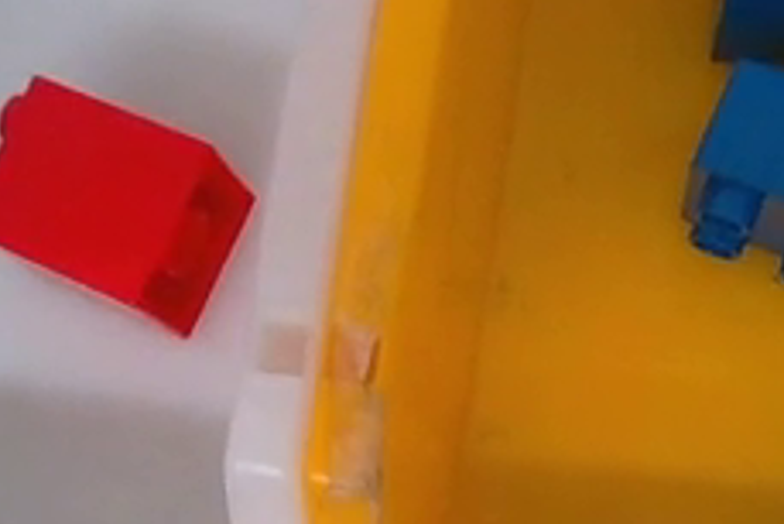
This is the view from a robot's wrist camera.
The vector from the orange-yellow bin @ column 597, row 440 to the red lego @ column 97, row 193 has a length of 9.9 centimetres.
The maximum extent of the red lego @ column 97, row 193 is roughly 4.6 centimetres.
The estimated width of the red lego @ column 97, row 193 is 3.1 centimetres.
Measured from the camera, the red lego @ column 97, row 193 is 24.0 centimetres away.
